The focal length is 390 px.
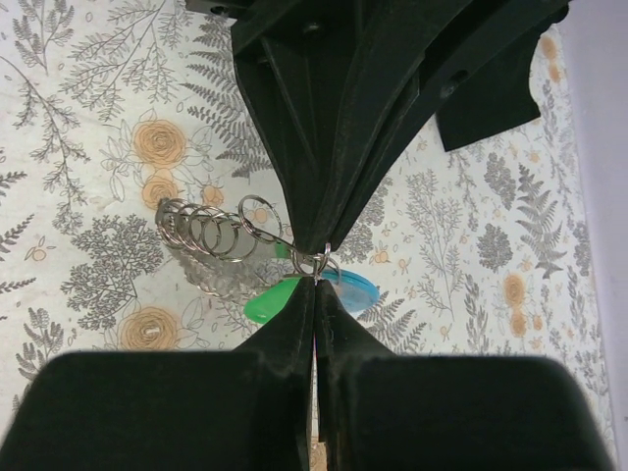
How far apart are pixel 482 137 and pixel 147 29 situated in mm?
377

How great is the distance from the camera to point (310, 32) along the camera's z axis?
0.380 feet

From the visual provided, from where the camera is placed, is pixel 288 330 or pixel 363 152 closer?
pixel 288 330

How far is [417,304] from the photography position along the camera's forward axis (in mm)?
395

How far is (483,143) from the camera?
0.475m

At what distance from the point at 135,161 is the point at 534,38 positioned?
52.0cm

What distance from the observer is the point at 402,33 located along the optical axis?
8.6cm

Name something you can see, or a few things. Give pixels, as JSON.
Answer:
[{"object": "blue keyring", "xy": [355, 288]}]

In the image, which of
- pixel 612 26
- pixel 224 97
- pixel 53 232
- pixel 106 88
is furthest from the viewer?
pixel 612 26

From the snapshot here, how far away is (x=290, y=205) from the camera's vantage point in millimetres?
151

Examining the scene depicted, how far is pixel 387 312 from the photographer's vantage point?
1.233 ft

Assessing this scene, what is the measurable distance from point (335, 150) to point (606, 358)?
0.619 meters

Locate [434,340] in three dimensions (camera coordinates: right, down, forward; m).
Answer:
(0.121, 0.105, 0.399)

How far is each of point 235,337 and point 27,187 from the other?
17.8cm

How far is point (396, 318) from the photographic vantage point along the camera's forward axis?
0.381 m

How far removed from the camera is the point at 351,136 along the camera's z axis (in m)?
0.111

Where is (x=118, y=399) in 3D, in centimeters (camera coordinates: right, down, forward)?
(-1.6, 1.3, 3.1)

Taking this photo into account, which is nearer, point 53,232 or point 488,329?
point 53,232
